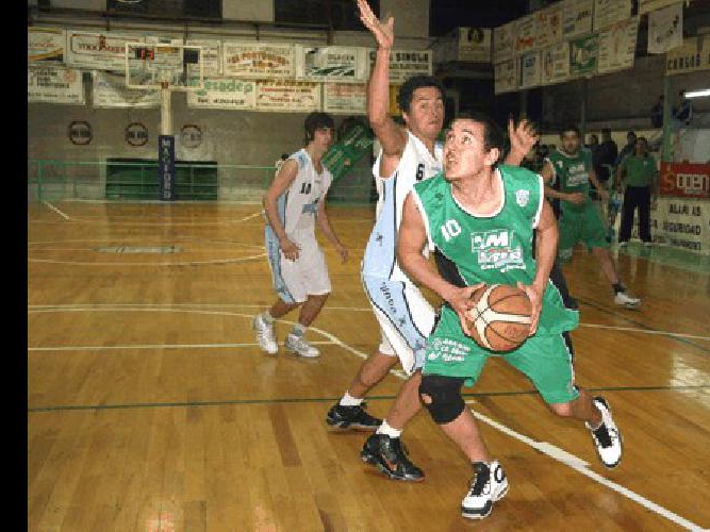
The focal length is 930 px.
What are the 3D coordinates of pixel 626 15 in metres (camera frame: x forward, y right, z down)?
(15.52, 4.60, -4.26)

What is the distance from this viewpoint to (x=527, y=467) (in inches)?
168

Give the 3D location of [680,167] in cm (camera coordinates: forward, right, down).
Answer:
(1480, 529, -161)

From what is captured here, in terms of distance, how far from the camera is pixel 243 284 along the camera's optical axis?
1067 centimetres

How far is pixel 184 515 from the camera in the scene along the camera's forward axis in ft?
12.1

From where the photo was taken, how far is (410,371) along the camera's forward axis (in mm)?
4221

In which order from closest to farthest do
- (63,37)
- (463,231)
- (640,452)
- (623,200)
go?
(463,231) → (640,452) → (623,200) → (63,37)

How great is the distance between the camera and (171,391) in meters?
5.77

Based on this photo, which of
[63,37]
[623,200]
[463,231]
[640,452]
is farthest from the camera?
[63,37]

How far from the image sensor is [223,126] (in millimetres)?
29815

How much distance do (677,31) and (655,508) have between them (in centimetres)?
1190

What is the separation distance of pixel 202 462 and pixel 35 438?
951mm

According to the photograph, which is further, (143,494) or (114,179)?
(114,179)

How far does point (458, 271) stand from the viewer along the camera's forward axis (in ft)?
12.0

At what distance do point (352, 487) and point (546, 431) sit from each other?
1.33 metres

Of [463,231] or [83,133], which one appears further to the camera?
[83,133]

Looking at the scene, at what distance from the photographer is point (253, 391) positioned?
5.78 meters

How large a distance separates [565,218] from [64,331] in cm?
506

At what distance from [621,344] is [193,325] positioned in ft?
11.8

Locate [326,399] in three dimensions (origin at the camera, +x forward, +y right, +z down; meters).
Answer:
(5.59, -0.17, 0.79)

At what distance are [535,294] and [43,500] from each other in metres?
2.12

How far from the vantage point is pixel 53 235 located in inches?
645

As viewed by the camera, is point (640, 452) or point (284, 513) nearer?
point (284, 513)
